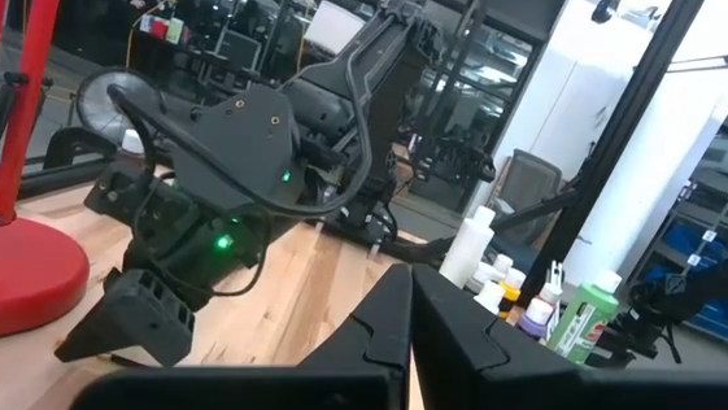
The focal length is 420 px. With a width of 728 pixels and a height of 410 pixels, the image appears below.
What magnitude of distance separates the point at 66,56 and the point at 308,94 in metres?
4.998

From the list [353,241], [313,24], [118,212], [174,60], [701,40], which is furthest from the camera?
[174,60]

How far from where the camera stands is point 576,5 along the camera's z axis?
168.29 inches

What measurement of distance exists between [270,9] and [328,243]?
4145 mm

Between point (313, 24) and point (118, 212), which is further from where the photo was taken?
point (313, 24)

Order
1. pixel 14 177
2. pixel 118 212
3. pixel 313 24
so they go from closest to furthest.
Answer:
pixel 118 212 → pixel 14 177 → pixel 313 24

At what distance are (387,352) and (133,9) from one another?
504.2 centimetres

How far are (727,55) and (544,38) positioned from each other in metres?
1.621

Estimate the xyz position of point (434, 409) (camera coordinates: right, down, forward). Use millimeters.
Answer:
(14, 41, 83)

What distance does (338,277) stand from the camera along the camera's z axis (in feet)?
1.984

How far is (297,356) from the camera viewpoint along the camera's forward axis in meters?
0.408

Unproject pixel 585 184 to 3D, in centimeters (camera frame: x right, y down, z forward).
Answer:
(38.9, -3.5, 72.2)

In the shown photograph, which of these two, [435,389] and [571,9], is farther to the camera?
[571,9]

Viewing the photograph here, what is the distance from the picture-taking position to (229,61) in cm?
428.7

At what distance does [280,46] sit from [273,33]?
0.484 feet

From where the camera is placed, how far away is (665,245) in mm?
4265

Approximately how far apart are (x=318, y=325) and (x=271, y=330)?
0.059 metres

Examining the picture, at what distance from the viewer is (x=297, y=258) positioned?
61.2 cm

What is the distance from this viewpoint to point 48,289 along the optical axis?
1.077ft

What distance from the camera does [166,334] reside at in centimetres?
24.1

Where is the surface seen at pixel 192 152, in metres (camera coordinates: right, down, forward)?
(-0.094, -0.029, 0.233)

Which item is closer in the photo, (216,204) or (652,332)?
(216,204)

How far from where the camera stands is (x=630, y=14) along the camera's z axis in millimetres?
4141
